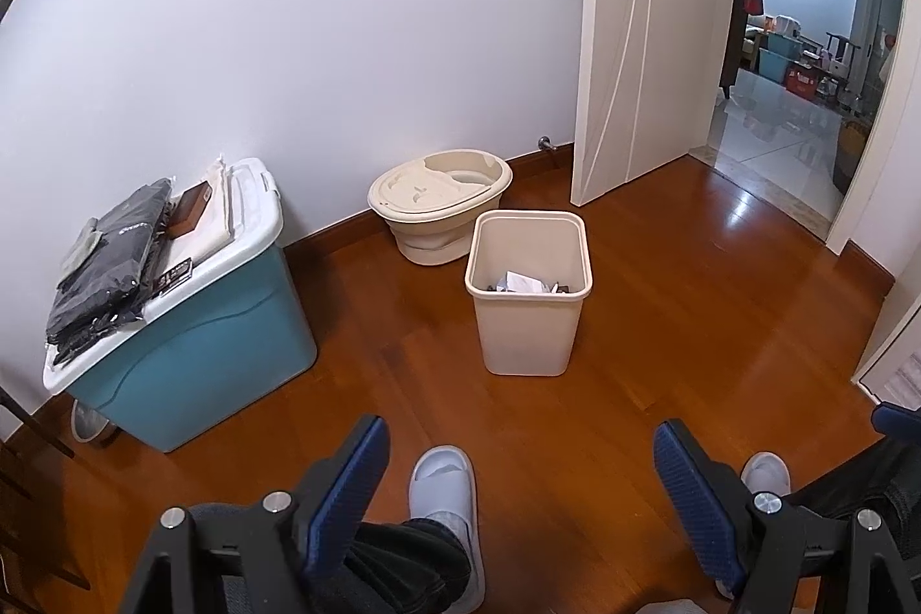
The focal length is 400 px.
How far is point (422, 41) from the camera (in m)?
0.874
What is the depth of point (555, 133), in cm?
136.7
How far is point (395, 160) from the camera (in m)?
1.072
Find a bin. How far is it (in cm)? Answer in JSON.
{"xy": [527, 324], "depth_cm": 69.6}
